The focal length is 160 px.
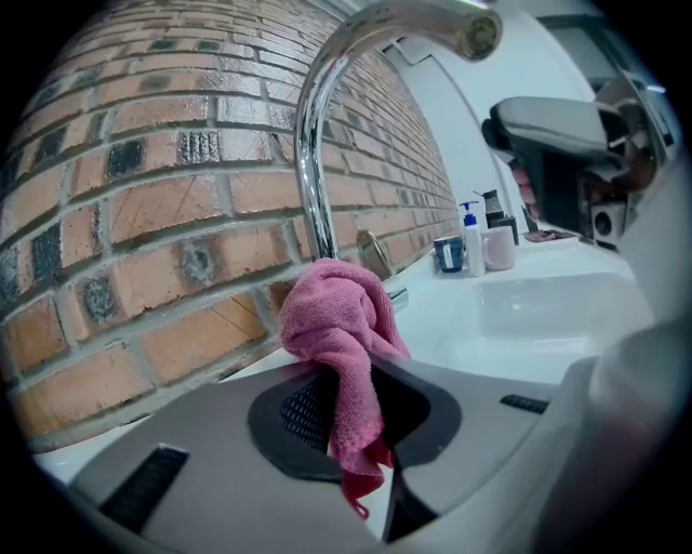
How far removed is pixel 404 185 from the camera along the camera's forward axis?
0.412m

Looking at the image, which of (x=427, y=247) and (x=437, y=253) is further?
(x=427, y=247)

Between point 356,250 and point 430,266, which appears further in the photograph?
point 430,266

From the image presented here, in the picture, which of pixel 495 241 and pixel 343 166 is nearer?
pixel 343 166

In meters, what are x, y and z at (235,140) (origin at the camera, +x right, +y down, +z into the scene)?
(-0.126, -0.152, 0.130)

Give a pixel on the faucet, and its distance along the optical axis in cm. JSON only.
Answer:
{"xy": [313, 162], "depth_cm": 10.7}

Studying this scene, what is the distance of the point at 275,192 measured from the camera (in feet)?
0.548

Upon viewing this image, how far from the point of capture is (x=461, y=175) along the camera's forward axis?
3.213 feet

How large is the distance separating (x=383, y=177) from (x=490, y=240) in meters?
0.283

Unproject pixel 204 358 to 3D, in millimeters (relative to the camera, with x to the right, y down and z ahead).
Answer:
(-128, 76, 109)

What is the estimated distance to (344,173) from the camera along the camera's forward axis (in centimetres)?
24.8

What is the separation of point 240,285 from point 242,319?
3.3cm

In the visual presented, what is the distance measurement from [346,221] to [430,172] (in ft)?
2.310

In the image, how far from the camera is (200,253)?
0.378 ft

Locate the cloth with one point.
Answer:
(344,331)

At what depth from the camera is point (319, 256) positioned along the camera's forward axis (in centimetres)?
12.3

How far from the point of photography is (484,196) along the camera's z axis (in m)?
0.590

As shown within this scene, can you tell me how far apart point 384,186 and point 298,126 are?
0.282 m

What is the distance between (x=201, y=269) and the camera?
0.380 ft
